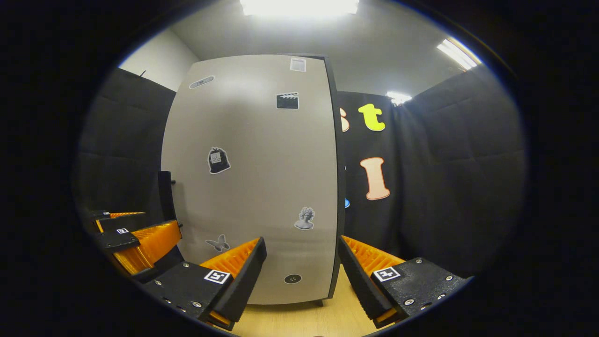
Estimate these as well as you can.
What is the depth value of the spot at [401, 192]? Roughly is fine. Tell me briefly.
Roughly 33 inches from the viewpoint.
Guess how far the spot at [405, 132] is from the lens. Roughly is fine. Tell me briefly.
Somewhere near 36 inches.
In the actual world, the spot at [401, 192] is how far from the spot at [405, 132]? Roughly is fine. Tell me briefly.
21 inches
Is the spot at [400, 185] nearer than 20 inches to the camera or not? Return a boolean.
false
66 inches: is the spot at [411, 235] farther than that from the camera? Return a boolean.
false
How far is the spot at [416, 196] from where the picture was taken? Roughly is fine. Tell me briefly.
About 30 inches from the camera.
How much distance separates the camera from the spot at [390, 188]? Roughly is fine. Tell me briefly.
It's roughly 34 inches from the lens.
